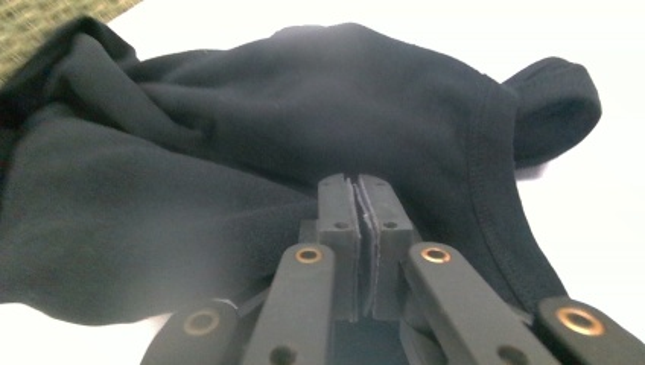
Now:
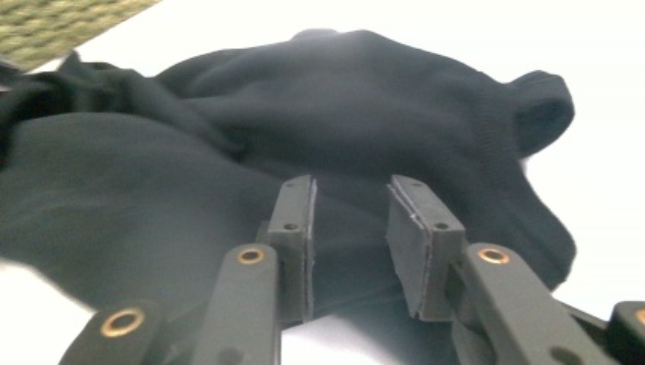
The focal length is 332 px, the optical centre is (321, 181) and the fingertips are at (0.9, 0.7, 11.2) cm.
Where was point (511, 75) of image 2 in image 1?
[516, 69]
